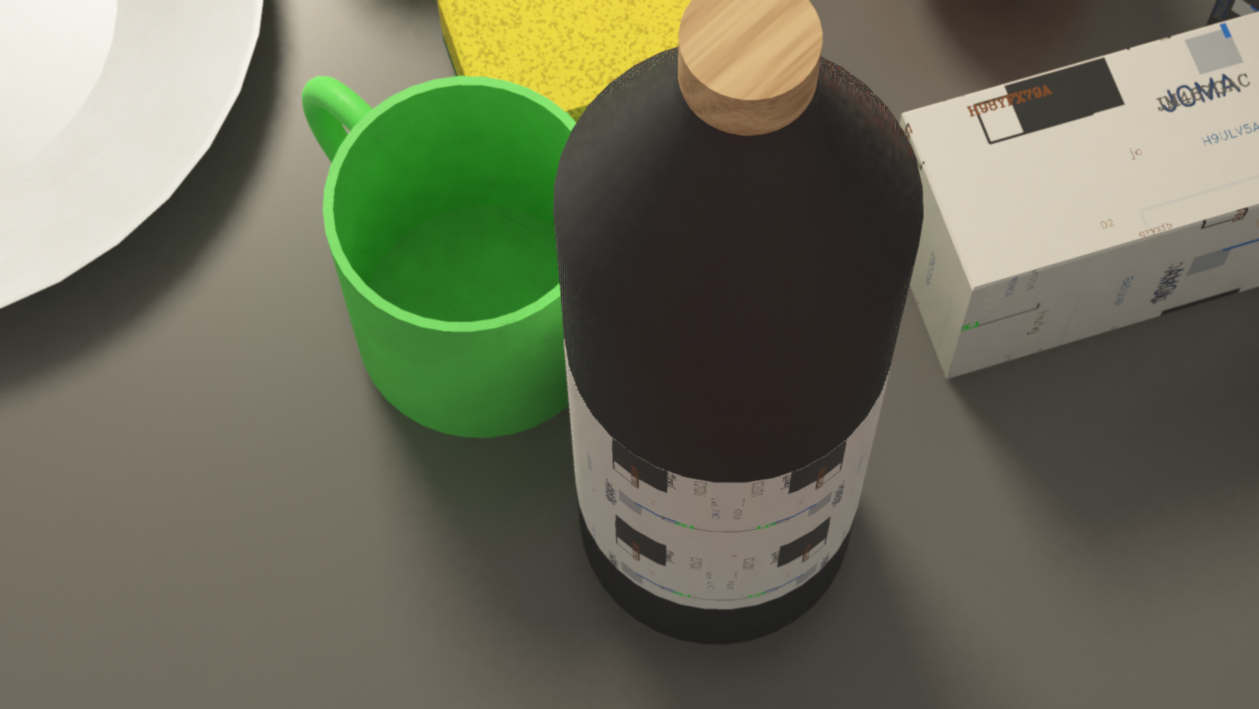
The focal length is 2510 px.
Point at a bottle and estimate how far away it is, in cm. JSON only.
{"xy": [730, 317], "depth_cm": 56.8}
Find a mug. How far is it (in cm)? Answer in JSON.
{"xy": [449, 246], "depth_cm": 84.2}
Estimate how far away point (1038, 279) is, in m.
0.767
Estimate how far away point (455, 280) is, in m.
0.838
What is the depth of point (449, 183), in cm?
82.9
